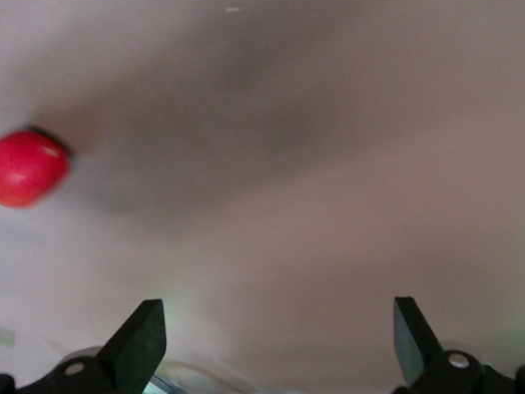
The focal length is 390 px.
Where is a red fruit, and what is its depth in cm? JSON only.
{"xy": [25, 163], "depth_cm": 36.7}
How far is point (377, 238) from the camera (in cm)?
45.0
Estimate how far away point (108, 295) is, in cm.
64.4
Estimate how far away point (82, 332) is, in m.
0.772
